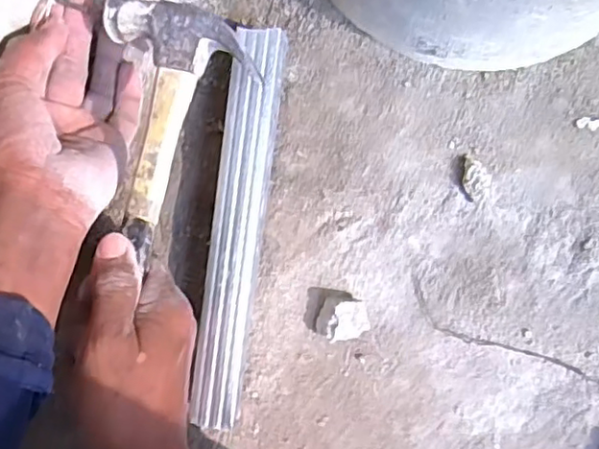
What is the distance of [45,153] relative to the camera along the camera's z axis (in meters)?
0.34

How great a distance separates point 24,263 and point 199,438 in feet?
0.61

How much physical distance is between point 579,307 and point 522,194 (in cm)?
8.5

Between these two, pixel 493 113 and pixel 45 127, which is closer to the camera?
pixel 45 127

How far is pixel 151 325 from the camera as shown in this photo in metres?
0.34

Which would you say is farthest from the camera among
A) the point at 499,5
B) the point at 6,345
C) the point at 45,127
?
the point at 45,127

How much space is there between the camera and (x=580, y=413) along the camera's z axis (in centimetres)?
42.5

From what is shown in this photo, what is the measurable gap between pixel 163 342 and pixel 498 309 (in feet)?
0.74

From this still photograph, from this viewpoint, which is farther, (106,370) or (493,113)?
(493,113)

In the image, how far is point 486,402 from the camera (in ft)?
1.40

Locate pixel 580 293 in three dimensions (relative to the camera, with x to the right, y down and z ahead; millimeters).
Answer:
(189, 46, 429)

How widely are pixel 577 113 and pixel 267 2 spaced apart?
0.749ft

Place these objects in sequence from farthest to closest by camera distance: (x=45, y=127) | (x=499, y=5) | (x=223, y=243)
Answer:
(x=223, y=243) > (x=45, y=127) > (x=499, y=5)

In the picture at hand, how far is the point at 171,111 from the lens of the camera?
36.3 cm

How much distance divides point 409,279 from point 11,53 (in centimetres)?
28.3

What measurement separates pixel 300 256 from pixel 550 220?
0.565 ft

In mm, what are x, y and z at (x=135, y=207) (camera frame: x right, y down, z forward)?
(-93, -10, 363)

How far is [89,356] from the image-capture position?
12.75 inches

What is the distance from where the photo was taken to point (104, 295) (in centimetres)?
33.7

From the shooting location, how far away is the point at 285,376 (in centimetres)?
43.3

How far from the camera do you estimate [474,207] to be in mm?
435

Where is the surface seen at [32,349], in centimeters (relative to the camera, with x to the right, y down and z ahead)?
(-12.3, 5.7, 29.2)
